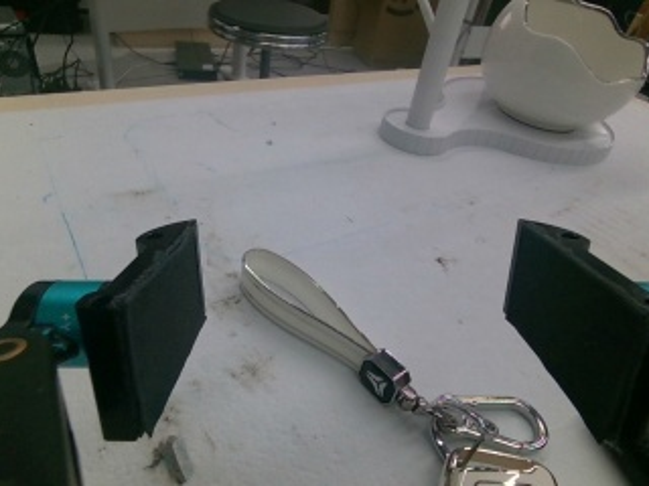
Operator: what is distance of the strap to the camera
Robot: 18.6 cm
